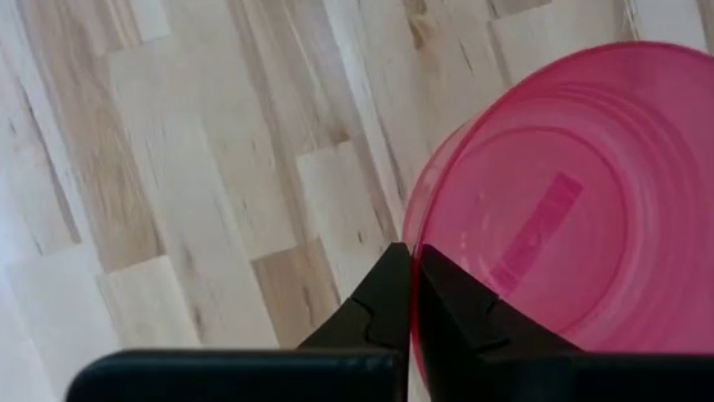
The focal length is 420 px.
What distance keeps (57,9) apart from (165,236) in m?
0.140

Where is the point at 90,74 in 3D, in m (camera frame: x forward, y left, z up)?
(0.241, 0.151, 0.072)

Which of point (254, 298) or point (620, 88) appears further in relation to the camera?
point (254, 298)

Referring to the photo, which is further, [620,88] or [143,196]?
[143,196]

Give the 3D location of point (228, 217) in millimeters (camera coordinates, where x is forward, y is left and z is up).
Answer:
(248, 75, -9)

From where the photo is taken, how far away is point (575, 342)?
143 millimetres

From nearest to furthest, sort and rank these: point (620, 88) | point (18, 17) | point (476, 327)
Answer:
point (476, 327) < point (620, 88) < point (18, 17)

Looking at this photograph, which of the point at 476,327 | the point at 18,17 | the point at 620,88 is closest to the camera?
the point at 476,327

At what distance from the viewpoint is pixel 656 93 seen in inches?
4.52

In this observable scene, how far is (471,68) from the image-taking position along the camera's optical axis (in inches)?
9.68

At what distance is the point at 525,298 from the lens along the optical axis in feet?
0.473

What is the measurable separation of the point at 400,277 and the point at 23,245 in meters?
0.258

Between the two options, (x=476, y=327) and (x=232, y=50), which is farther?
(x=232, y=50)

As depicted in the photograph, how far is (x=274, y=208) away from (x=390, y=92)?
0.097 meters

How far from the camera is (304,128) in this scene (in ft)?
0.806

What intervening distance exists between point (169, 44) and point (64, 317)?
6.69 inches

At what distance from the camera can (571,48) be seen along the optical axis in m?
0.246

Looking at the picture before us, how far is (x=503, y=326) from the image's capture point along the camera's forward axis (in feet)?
0.208

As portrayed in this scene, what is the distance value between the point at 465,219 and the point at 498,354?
0.085 m

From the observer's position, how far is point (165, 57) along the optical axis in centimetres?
24.1

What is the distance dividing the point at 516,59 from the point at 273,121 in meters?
0.150

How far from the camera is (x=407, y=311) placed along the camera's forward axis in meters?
0.071

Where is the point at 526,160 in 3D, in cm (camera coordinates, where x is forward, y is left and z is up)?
(13.5, -5.6, 1.3)
